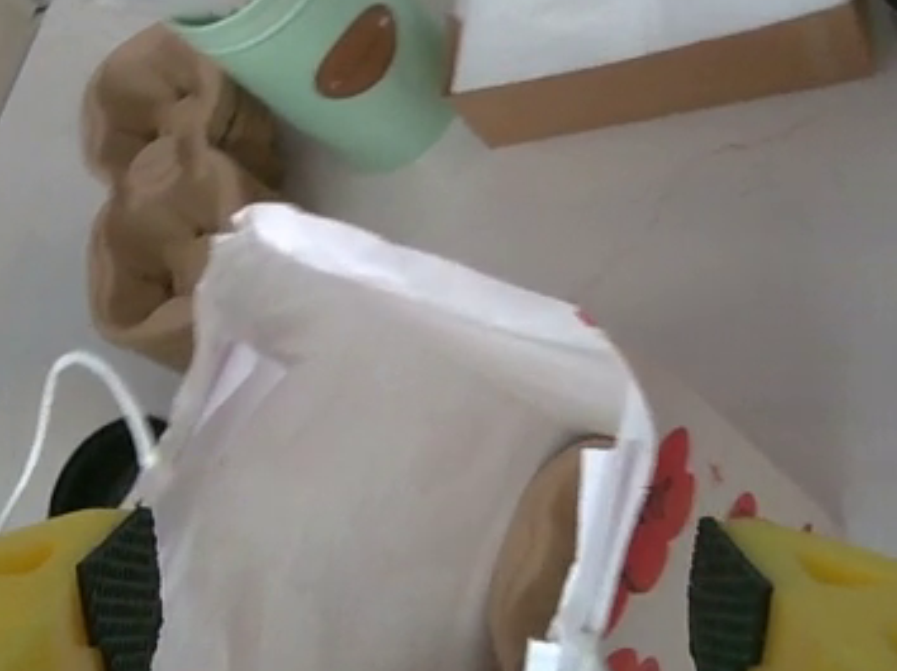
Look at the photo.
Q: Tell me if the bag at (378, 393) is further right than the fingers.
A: no
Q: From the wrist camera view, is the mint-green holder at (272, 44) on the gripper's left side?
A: yes
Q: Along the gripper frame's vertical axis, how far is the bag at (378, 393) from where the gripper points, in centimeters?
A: 13.5 cm down
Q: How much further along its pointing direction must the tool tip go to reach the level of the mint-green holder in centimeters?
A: 41.8 cm
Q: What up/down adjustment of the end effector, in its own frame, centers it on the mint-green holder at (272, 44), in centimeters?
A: 8.3 cm down
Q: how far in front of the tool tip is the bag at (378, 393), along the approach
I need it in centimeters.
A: 20.0 cm
